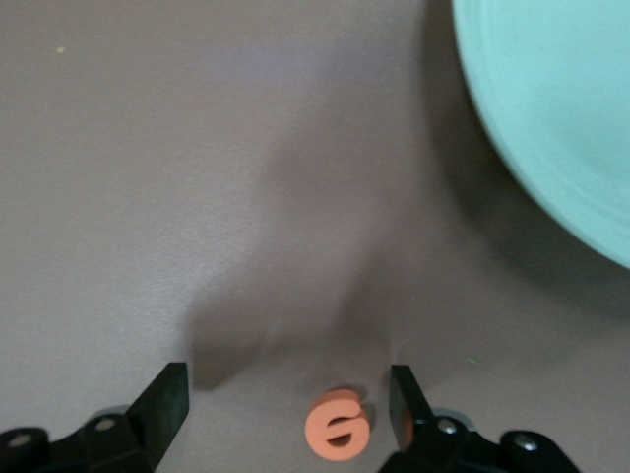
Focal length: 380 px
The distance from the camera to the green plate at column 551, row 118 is 134 millimeters.
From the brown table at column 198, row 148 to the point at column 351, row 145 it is 60 millimeters.
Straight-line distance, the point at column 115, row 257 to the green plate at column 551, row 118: 175 millimeters.
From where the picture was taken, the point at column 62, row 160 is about 153 millimeters away.
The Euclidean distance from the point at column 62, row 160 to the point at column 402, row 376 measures 158 millimeters.
